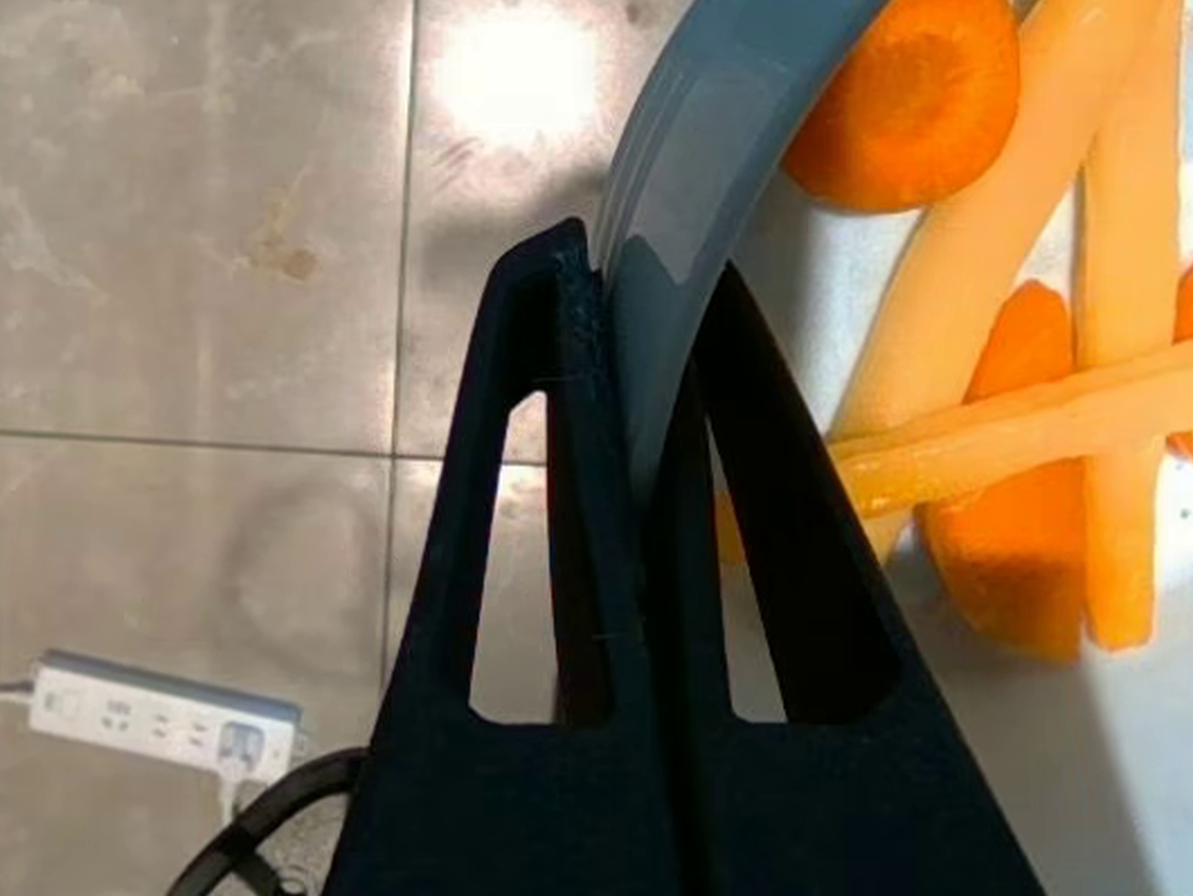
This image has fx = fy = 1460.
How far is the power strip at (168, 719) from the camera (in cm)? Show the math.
Physical size ≈ 21.0 cm
Edge pixels: (35, 689), (294, 748)
Apparent size = √((294 - 35)² + (748 - 689)²) = 266 px
Distance from the camera = focal length · physical size / apparent size = 1460 · 21.0 / 266 = 115.3 cm
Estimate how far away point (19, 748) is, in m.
1.191
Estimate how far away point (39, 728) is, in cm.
115.8
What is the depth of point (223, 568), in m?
1.168
